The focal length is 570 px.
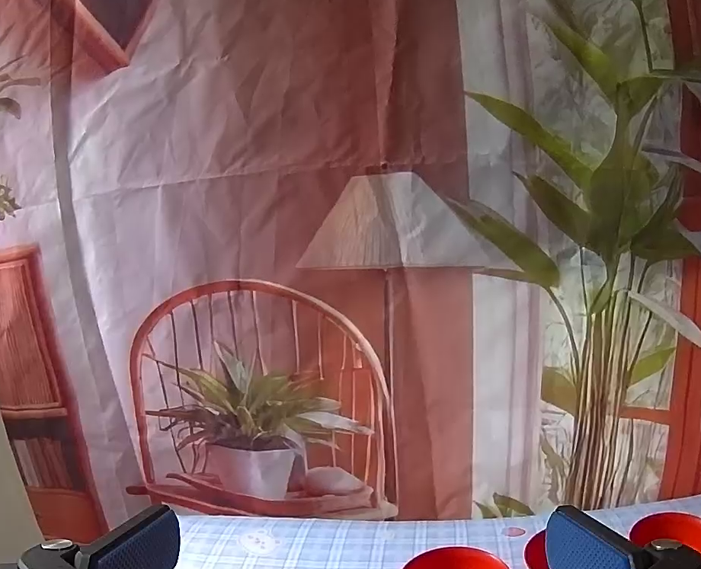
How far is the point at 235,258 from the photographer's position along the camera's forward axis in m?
0.80

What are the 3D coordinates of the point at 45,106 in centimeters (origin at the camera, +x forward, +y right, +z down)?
(80.7, -49.1, -30.9)

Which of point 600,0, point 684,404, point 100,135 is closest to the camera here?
point 600,0

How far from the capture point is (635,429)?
2.403 ft

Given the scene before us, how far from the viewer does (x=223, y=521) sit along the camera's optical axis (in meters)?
0.76

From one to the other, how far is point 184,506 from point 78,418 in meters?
0.25

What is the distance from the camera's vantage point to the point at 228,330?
2.691ft

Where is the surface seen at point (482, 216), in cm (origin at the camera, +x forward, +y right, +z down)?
(72.3, 16.9, -9.0)

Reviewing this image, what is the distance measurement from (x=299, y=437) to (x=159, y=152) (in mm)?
473

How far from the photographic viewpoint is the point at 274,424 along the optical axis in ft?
2.74

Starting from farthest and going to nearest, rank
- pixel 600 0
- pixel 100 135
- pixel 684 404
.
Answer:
pixel 100 135, pixel 684 404, pixel 600 0

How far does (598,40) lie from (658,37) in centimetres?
8.7

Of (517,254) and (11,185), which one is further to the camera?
(11,185)

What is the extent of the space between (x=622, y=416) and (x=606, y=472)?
95mm

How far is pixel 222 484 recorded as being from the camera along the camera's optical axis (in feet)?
2.88

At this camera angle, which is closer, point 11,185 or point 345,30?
point 345,30

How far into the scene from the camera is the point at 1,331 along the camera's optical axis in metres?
0.91

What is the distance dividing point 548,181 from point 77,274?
0.72m

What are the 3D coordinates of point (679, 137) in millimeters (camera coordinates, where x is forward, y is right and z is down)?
(647, 427, -210)

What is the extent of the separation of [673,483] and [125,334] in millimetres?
886

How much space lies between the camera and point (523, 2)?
25.88 inches

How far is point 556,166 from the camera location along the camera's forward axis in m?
0.69
